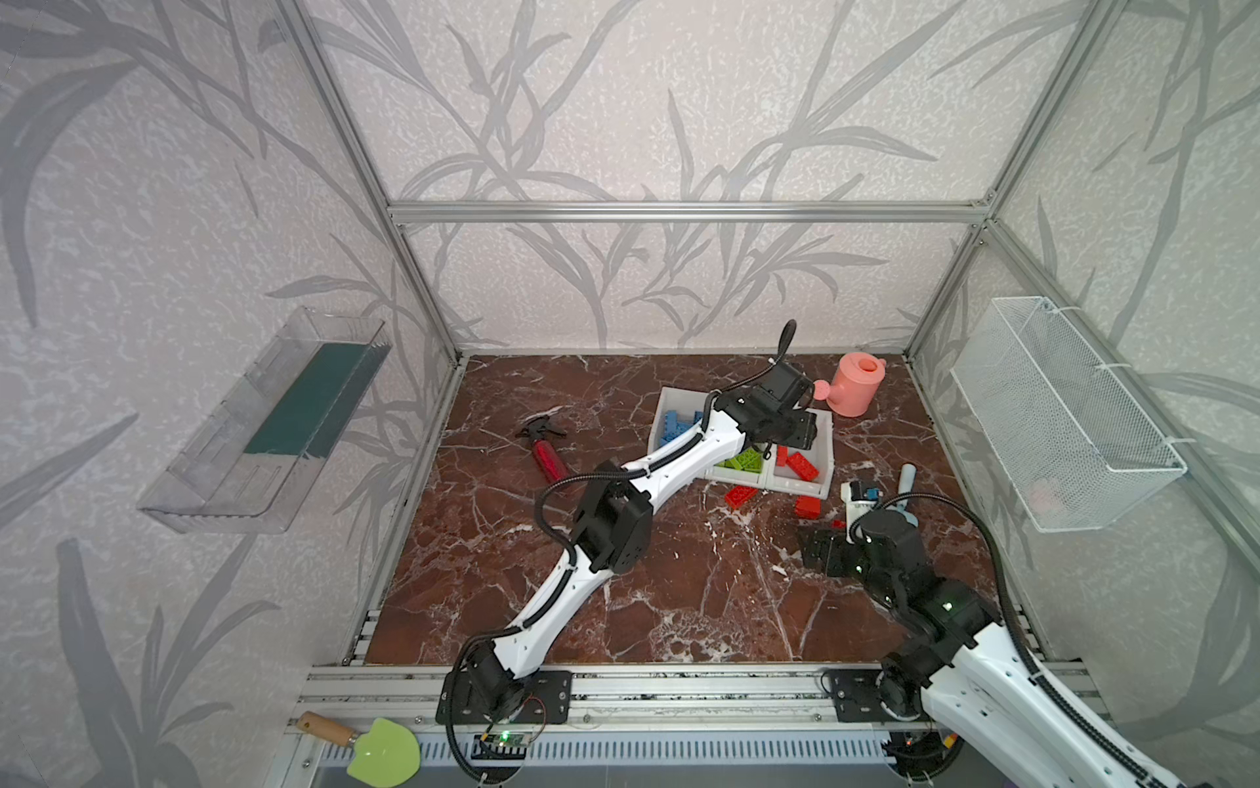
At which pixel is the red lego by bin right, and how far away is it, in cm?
(737, 495), 95.7 cm
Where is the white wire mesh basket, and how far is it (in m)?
(1084, 452), 0.631 m
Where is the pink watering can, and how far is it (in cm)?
(857, 379), 102.4 cm
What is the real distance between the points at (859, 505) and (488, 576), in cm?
65.0
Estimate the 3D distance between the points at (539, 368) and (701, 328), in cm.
41.9
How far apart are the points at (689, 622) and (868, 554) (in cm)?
34.5
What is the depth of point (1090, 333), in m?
0.745
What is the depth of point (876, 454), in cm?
104.3
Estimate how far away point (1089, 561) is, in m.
0.774
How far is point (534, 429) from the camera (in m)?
1.056
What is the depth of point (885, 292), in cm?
114.6
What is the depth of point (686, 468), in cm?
63.2
